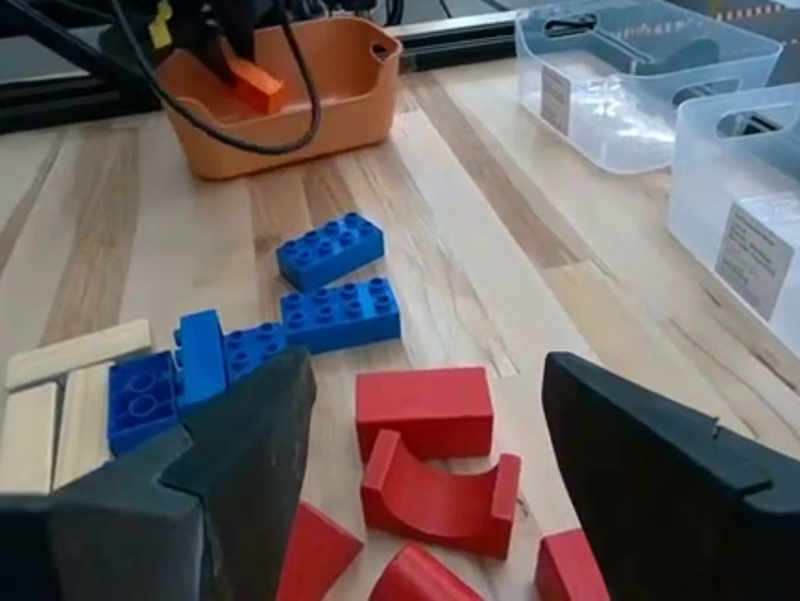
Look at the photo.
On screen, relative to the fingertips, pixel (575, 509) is lower.
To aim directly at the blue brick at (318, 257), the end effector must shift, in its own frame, down.
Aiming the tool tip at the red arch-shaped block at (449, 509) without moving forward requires 17 mm right and 122 mm down.
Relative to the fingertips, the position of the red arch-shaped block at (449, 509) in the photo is lower.
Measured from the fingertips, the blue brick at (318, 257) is 274 mm away.
